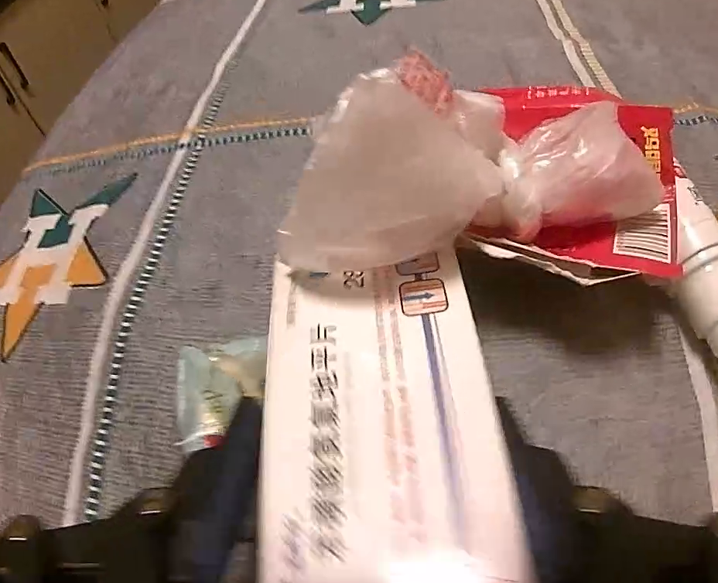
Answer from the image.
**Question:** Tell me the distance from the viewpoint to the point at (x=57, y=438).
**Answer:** 5.5 inches

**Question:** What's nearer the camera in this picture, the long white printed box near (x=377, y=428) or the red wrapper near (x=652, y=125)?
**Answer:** the long white printed box

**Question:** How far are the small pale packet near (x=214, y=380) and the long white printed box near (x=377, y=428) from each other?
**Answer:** 2.0 inches

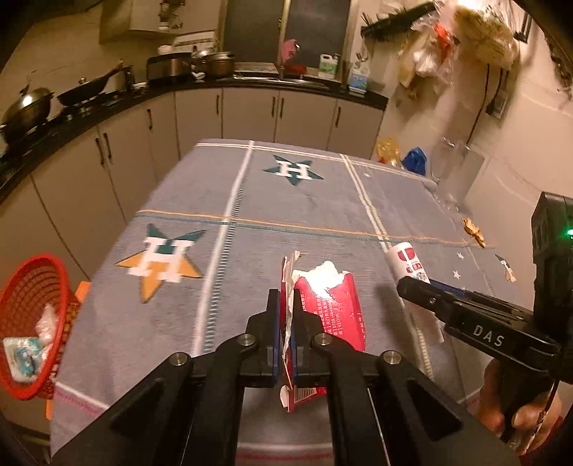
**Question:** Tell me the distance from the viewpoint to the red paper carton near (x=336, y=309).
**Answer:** 5.1 inches

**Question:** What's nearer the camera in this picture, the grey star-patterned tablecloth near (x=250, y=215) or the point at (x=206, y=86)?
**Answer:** the grey star-patterned tablecloth near (x=250, y=215)

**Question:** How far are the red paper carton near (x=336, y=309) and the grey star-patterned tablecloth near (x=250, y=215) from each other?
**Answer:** 7.1 inches

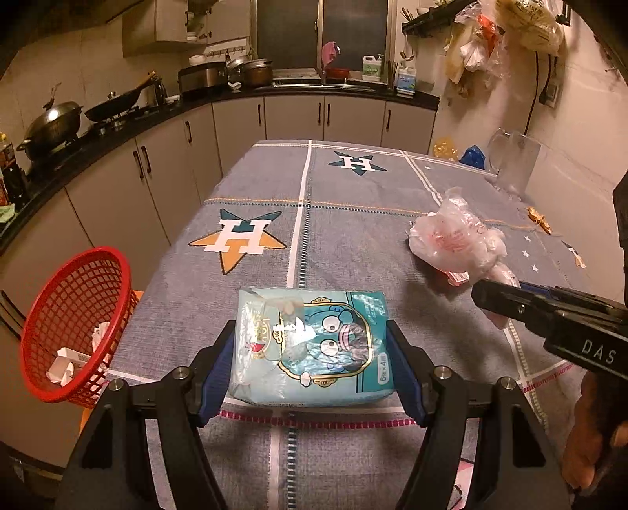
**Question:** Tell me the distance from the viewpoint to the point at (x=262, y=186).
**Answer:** 12.8 inches

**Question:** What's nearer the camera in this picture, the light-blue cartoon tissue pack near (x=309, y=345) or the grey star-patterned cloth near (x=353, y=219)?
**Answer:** the light-blue cartoon tissue pack

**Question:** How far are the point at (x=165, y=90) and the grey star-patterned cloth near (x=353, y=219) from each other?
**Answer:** 70.9 inches

